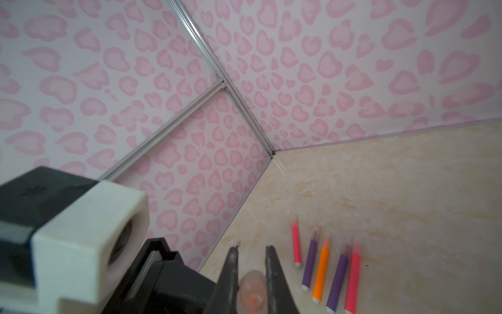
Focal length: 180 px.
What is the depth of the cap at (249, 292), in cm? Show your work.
Actual size ≈ 1.1 cm
Opposite edges: (238, 292), (266, 292)
Size in the image = 266 − 238 = 28 px
Distance from the camera = focal length × actual size ÷ size in the image = 180 × 1.1 ÷ 28 = 7.1 cm
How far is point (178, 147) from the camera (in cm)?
65.8
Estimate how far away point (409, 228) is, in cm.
33.1
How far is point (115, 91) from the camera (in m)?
0.551
